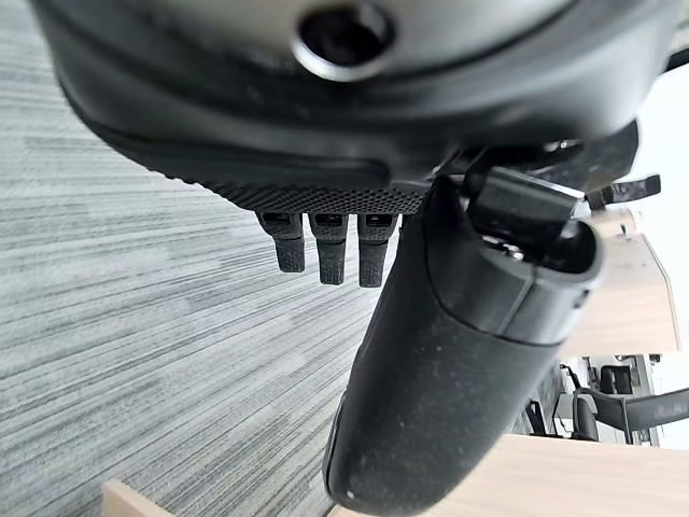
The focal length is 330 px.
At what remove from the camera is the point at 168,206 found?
70.9 centimetres

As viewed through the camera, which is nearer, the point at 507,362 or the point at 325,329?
the point at 507,362

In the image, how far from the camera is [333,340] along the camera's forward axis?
99.6 cm

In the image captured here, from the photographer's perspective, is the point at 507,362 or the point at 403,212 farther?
the point at 403,212

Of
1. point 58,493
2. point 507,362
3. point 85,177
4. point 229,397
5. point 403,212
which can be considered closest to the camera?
point 507,362

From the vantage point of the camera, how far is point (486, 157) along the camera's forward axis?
6.1cm

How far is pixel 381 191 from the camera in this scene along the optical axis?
0.092 metres

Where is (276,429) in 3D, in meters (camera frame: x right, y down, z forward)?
(-0.204, 0.381, 0.796)

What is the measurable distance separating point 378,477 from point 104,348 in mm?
672

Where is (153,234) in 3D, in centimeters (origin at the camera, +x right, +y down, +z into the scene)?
(-42.4, -7.7, 67.3)

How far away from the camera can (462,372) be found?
0.067 metres

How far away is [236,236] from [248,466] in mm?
531

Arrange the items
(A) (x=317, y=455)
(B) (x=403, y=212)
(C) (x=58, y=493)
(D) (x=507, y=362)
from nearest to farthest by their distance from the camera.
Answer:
(D) (x=507, y=362)
(B) (x=403, y=212)
(C) (x=58, y=493)
(A) (x=317, y=455)

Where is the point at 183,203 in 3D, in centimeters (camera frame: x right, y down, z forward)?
(-39.6, -15.5, 73.5)

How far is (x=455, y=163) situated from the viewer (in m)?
0.062

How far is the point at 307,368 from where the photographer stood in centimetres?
90.2

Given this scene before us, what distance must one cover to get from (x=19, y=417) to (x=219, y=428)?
322mm

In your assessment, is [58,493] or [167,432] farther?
[167,432]

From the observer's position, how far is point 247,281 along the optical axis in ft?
2.682

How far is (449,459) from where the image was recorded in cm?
7.9

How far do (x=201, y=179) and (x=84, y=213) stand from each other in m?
0.694

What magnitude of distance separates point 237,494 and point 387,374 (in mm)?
810

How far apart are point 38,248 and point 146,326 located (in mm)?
210
